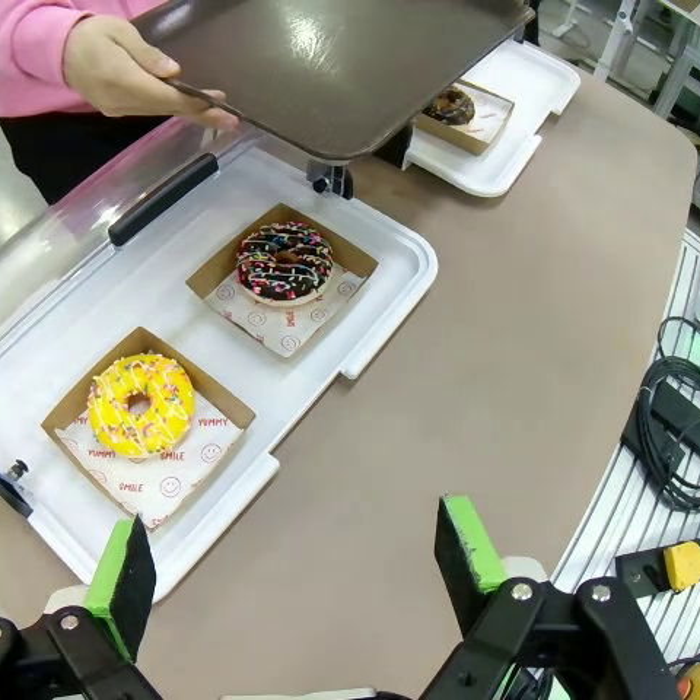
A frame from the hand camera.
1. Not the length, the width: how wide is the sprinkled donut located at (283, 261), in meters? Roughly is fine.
0.09 meters
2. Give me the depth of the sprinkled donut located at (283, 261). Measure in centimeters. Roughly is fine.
50 centimeters
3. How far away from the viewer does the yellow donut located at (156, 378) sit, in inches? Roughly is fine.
17 inches
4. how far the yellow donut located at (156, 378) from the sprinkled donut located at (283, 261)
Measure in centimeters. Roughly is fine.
16 centimeters
